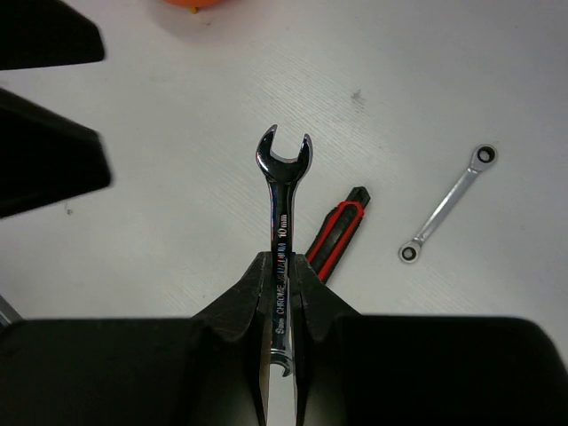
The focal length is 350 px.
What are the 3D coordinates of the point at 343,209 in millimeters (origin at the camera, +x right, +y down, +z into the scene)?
(61, -2, 341)

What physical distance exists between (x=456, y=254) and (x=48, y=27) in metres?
0.345

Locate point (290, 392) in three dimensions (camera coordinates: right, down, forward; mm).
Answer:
(10, 184, 353)

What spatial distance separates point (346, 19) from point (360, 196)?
19.0 cm

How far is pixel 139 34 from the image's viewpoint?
16.17 inches

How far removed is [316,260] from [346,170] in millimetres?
96

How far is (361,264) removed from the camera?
0.349 meters

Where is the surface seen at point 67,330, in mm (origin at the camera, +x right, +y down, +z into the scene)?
(-21, 11, 33)

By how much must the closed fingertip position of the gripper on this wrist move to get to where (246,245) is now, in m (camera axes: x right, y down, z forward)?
(-0.037, 0.015, 0.222)

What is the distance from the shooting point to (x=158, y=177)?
0.395 meters

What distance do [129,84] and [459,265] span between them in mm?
411

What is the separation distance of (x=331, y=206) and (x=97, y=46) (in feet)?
0.849

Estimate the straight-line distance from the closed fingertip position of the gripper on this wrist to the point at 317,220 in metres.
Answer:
0.214

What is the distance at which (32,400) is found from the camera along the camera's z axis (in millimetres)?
29

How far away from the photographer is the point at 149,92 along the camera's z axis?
40.3 cm

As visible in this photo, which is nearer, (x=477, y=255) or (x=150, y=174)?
(x=477, y=255)

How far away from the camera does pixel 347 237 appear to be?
0.339 meters

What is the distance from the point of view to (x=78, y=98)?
0.421 meters

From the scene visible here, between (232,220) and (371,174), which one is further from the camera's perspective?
(232,220)

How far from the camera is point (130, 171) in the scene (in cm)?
40.2

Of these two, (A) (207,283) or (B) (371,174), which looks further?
(A) (207,283)

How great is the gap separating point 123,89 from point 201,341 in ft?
1.440

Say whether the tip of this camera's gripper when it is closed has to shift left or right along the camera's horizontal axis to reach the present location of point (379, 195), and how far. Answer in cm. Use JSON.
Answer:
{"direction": "right", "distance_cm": 9.8}

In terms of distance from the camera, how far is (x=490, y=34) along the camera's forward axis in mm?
340

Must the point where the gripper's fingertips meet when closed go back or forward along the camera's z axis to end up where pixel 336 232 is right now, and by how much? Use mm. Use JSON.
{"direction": "forward", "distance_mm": 191}
